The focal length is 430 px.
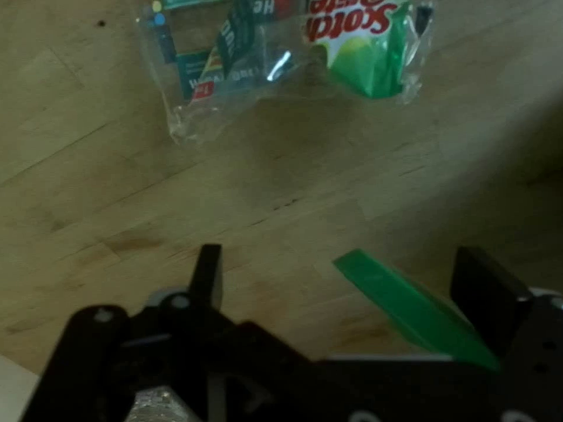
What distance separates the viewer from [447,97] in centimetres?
22.8

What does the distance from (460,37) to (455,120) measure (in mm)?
45

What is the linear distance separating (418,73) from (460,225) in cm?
13.2

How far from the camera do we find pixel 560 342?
0.10 m

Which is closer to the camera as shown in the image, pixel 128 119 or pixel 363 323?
pixel 128 119

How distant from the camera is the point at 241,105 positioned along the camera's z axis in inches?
8.05

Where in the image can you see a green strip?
(416, 308)

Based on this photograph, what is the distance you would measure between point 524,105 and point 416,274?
14.0cm

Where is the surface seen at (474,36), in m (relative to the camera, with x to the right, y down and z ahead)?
(0.089, -0.081, 0.206)

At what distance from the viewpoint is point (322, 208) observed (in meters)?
0.28

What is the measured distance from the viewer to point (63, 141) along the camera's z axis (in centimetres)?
23.8

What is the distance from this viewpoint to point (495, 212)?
285 mm

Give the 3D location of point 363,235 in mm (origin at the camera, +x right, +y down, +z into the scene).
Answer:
(56, 17, 296)

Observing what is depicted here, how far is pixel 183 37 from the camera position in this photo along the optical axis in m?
0.19

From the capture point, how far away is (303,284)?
332mm

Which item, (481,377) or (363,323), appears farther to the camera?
(363,323)

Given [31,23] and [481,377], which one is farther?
[31,23]

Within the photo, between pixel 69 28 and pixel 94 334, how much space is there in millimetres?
162
